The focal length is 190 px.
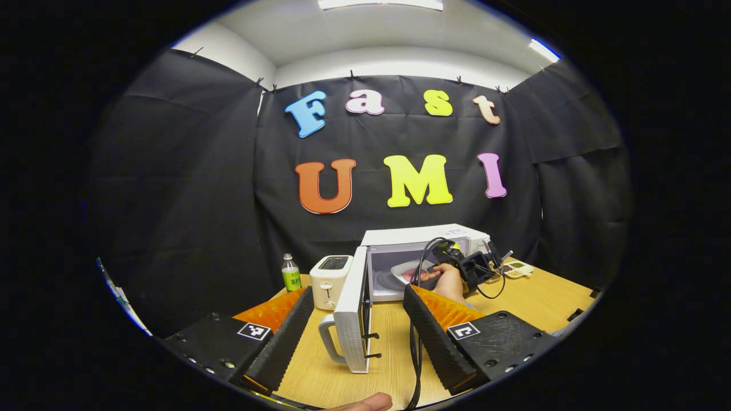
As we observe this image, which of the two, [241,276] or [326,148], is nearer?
[241,276]

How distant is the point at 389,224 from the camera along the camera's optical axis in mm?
877

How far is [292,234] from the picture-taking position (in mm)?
854

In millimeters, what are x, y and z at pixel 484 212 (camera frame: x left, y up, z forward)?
(-644, -25, 826)

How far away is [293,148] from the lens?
88.0 cm

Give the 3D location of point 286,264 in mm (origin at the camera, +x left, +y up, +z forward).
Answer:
(249, -207, 531)

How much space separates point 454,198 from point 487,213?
228mm

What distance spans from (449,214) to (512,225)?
17.77 inches

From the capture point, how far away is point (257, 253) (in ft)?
2.58

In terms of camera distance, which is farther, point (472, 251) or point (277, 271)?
point (277, 271)

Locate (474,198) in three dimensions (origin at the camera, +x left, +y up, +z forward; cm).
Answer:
(-58.1, 5.4, 83.4)

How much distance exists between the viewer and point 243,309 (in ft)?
2.06

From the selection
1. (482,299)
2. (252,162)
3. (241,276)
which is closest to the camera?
(482,299)

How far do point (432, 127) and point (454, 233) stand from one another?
0.71 m

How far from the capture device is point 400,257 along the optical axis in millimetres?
494

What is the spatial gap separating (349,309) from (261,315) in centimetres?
11.7

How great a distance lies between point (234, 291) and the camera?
617 mm

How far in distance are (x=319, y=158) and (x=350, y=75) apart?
0.73 metres

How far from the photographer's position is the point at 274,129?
0.85 metres

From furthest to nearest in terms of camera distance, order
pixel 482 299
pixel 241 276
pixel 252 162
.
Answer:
1. pixel 252 162
2. pixel 241 276
3. pixel 482 299

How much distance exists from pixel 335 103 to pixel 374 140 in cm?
37.6

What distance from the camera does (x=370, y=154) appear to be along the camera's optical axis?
0.90 m

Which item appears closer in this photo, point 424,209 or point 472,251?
point 472,251
